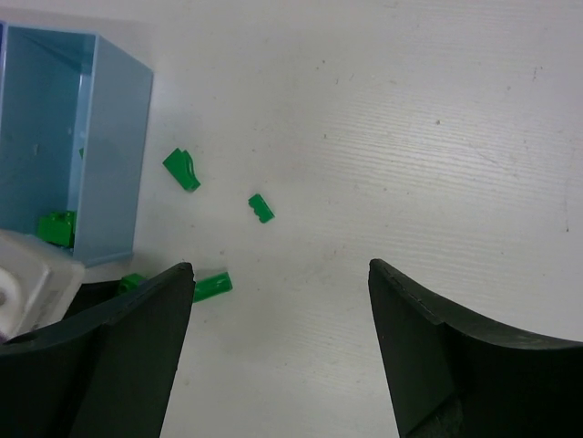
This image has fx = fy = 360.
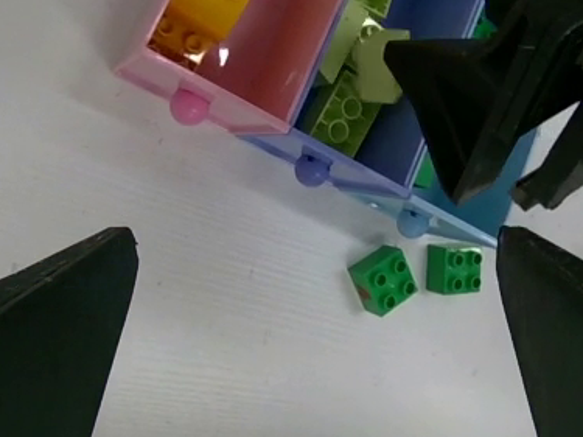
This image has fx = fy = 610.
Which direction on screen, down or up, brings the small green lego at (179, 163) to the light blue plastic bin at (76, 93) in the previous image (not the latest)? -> up
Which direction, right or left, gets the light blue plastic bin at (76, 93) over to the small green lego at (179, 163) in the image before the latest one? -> right
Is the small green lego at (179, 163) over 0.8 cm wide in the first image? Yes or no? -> Yes.
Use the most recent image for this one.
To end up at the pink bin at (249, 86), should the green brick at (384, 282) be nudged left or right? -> left
